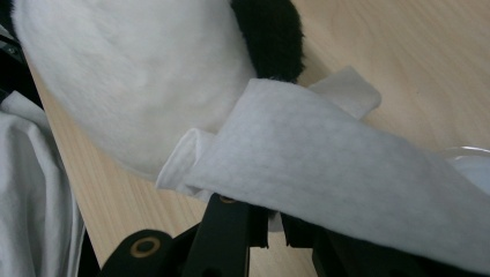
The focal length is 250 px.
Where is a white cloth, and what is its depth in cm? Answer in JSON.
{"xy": [292, 158], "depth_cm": 7.3}
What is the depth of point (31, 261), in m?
0.26
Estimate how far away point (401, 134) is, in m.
0.16
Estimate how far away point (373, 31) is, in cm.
17.2
